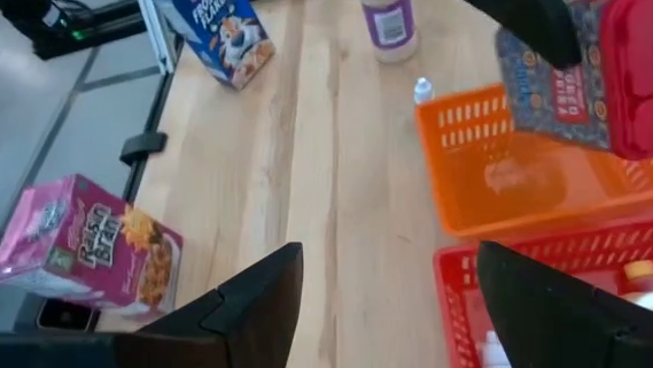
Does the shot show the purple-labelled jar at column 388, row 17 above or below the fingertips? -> The purple-labelled jar at column 388, row 17 appears above the fingertips in the shot.
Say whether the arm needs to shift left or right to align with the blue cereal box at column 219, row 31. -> The answer is left.
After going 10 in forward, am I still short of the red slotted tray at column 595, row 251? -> No.
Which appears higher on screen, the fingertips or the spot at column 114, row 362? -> The fingertips are higher in the 2D image.
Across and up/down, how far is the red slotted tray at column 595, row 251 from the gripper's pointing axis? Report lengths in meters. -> Aligning the claw with the red slotted tray at column 595, row 251 in the gripper's own frame takes 0.138 m to the right and 0.058 m down.
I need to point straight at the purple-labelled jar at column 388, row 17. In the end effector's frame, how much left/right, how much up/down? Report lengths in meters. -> It's 0.020 m to the right and 0.087 m up in the gripper's frame.
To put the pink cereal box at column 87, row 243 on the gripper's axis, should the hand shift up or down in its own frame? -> For pointing at the pink cereal box at column 87, row 243, the required vertical shift in gripper coordinates is down.
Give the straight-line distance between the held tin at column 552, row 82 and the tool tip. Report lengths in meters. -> Looks like 0.129 m.
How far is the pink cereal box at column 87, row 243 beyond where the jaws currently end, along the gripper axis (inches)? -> About 5.1 in, forward only.
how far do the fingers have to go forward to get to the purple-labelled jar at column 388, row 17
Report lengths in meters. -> 0.286 m along the approach axis.
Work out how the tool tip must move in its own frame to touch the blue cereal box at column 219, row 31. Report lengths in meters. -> Using the gripper's own axes, the move from the fingertips to the blue cereal box at column 219, row 31 is 0.153 m to the left, 0.078 m up and 0.328 m forward.
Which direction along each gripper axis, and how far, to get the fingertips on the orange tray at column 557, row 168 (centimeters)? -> Using the gripper's own axes, the move from the fingertips to the orange tray at column 557, row 168 is 14.8 cm to the right, 2.8 cm down and 18.4 cm forward.
